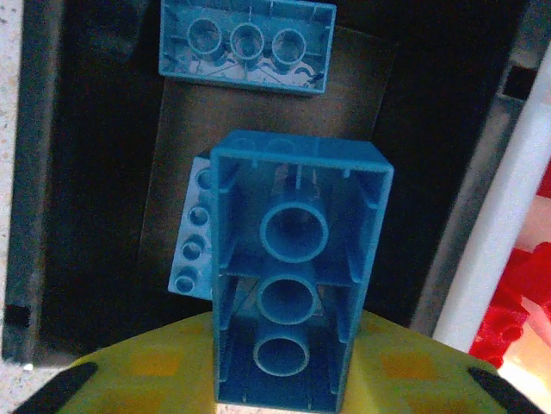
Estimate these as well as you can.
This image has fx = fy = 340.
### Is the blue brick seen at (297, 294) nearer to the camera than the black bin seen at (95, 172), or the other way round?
the blue brick

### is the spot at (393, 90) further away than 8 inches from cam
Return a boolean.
false

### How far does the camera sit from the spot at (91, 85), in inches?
3.7 inches

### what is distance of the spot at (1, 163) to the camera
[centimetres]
15.6 centimetres

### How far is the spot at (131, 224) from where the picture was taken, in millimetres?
150 millimetres

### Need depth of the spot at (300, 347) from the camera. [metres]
0.083 metres

